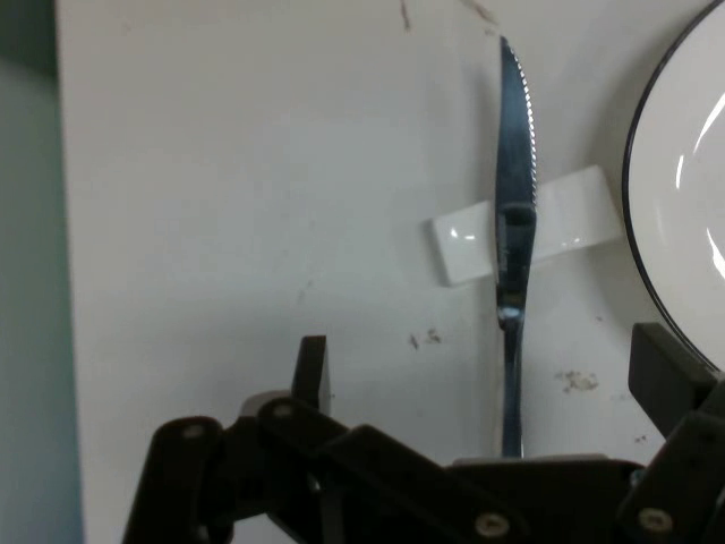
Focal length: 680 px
Input: Calculate the distance from the knife near (511, 215) to the plate near (681, 204). [centimetres] A rough figure will do. Return JSON.
Output: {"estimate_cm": 6}
Input: Less than 60 cm between the lens and the plate near (681, 204)? Return JSON.
Output: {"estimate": true}
Input: What's the distance from my viewpoint to the knife near (511, 215)? [centimetres] A rough figure will do. Return JSON.
Output: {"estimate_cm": 28}
Input: I want to know how far the spot at pixel (69, 482) is from the spot at pixel (203, 192). [centimetres] A rough figure will do. Return JSON.
Output: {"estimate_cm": 26}
Input: Work out how far the spot at pixel (489, 229) is from the camera's viewpoint. [centimetres] A rough figure will do. Return JSON.
Output: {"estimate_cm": 29}
Input: closer one? the spot at pixel (40, 108) / the worktop near (228, 170)
Return JSON.
Output: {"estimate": "worktop near (228, 170)"}
Input: What's the camera's distance to the spot at pixel (91, 203)? [centimetres] A rough figure will do. Return JSON.
Output: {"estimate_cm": 34}
